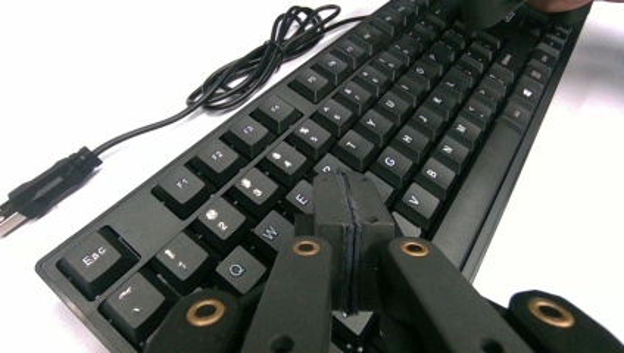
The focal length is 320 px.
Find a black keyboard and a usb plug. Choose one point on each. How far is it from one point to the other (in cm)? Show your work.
Black keyboard: pixel (412, 106), depth ≈ 17.7 cm
Usb plug: pixel (40, 193), depth ≈ 12.9 cm
Gap across the image ≈ 17.2 cm
Depth gap = 17.7 - 12.9 = 4.8 cm
Total distance = √(gap across the image² + depth gap²) = √(17.2² + 4.8²) = 17.9 cm
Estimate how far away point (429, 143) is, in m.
0.161
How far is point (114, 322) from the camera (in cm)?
10.2
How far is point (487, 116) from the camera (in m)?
0.178
